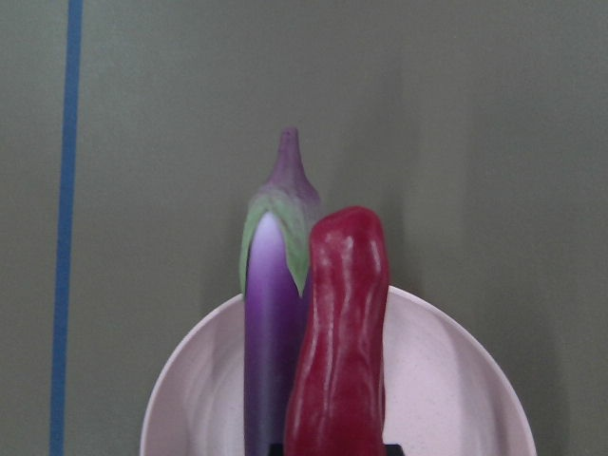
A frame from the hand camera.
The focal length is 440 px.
[request] What is the depth value of the eggplant at (x=273, y=314)?
[reply] Depth: 19.1 centimeters.
[request] Depth to the red chili pepper at (x=338, y=370), please.
[reply] The red chili pepper at (x=338, y=370) sits about 13.3 centimeters away.
[request] what is the distance from camera to pixel (x=118, y=19) minus the distance to pixel (x=550, y=124)
[reply] About 5.0 centimeters.
[request] Looking at this photo, would you say pixel (x=305, y=416) is nearer to the camera than pixel (x=272, y=199)? True or false?
[reply] true
[request] Give me the depth of pixel (x=578, y=274).
[reply] Close to 23.2 centimeters.
[request] What's the range from the camera to pixel (x=575, y=68)?
[reply] I'd estimate 23.6 centimeters.
[request] Is pixel (x=15, y=20) less than 60 centimeters out from the lens? True or false?
[reply] true
